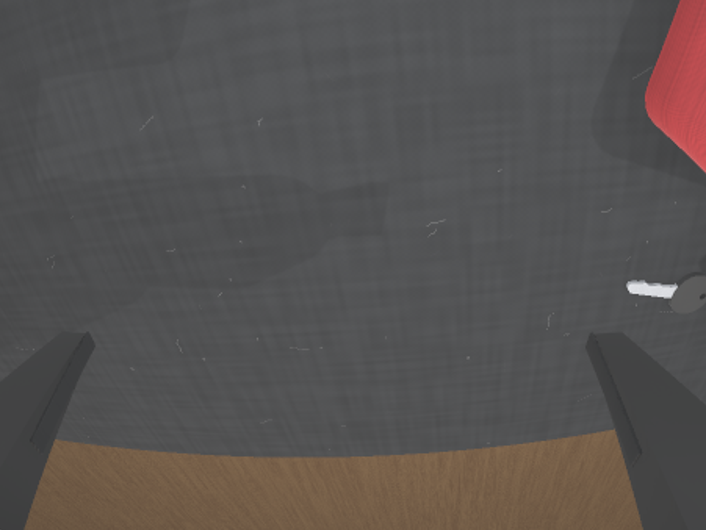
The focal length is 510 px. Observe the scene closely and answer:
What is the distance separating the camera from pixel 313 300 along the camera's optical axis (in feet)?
0.75

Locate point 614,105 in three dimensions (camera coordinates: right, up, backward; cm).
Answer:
(9.6, 5.8, -16.2)

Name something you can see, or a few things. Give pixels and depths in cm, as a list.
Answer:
- key (680, 293): 21.1 cm

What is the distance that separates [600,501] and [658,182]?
2.58 metres

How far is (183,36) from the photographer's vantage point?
0.16 m

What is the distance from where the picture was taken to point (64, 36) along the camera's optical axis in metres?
0.16

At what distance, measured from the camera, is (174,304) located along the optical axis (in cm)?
23.6

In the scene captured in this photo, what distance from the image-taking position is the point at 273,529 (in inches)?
95.87

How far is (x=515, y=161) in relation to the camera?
7.07 inches

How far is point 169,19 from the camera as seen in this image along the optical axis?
0.503 feet

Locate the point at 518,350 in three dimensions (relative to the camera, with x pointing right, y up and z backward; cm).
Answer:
(8.3, -4.4, -24.2)

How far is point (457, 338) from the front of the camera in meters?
0.24
